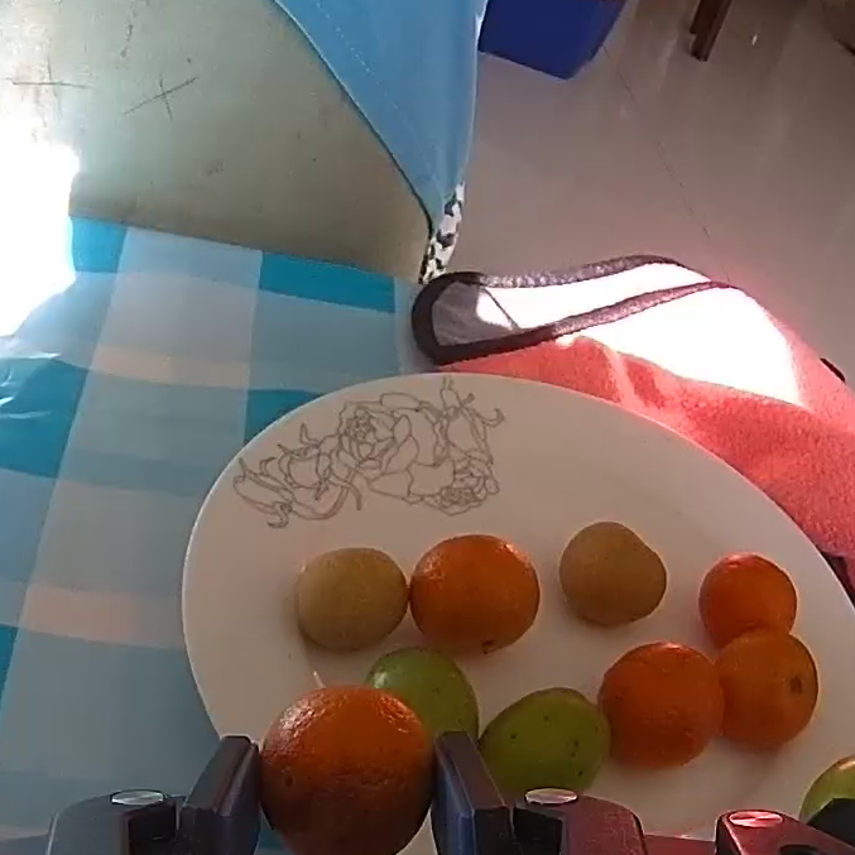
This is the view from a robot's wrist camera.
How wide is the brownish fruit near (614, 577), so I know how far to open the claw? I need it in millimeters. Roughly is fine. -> approx. 31 mm
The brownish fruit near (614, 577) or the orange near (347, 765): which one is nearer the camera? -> the orange
